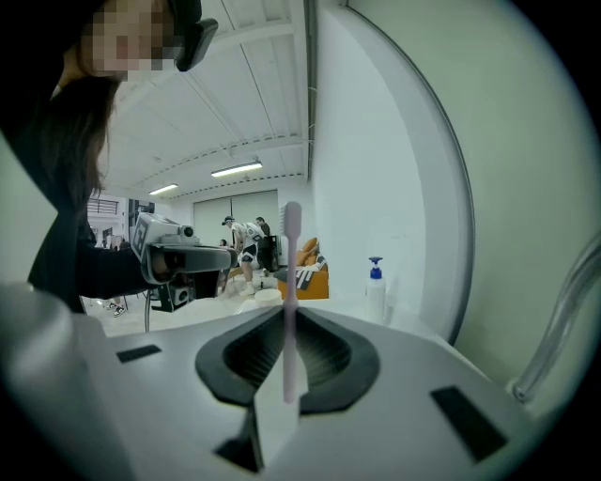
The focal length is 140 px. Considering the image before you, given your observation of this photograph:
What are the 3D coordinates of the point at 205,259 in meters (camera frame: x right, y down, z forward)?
(-0.108, 0.027, 0.157)

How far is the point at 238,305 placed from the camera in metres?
2.04

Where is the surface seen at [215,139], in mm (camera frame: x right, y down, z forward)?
(-1427, -1821, 2104)

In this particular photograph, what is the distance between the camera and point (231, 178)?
399.7cm

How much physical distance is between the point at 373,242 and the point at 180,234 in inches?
24.07

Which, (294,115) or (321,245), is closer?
(294,115)

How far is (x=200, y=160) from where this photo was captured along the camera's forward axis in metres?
2.51

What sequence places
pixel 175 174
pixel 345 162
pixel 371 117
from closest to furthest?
pixel 371 117
pixel 345 162
pixel 175 174

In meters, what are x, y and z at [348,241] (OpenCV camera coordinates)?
(0.372, 0.025, 0.906)

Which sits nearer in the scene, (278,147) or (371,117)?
(371,117)

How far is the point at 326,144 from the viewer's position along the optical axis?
4.271ft

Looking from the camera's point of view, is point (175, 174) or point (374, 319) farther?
point (175, 174)

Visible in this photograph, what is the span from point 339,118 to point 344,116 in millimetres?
119

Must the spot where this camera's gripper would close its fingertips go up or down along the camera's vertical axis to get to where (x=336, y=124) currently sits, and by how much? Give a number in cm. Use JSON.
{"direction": "up", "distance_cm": 86.0}

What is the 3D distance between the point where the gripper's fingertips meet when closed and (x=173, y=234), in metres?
0.22

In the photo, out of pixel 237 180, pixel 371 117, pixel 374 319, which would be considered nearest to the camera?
pixel 374 319

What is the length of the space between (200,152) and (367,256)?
3425 millimetres

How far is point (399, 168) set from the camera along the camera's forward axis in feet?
0.99

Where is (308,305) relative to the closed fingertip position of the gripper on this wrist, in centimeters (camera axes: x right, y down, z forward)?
(6.1, 18.6, 36.4)

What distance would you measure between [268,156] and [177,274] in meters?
3.45

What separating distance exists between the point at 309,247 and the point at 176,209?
5279 mm

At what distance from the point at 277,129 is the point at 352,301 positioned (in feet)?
9.02

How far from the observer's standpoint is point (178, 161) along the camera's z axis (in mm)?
2426

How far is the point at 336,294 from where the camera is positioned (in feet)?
4.52

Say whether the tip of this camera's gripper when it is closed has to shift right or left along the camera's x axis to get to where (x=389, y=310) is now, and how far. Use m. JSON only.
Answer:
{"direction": "right", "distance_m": 0.279}

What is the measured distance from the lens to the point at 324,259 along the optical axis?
2.12 metres

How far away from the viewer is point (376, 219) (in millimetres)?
487
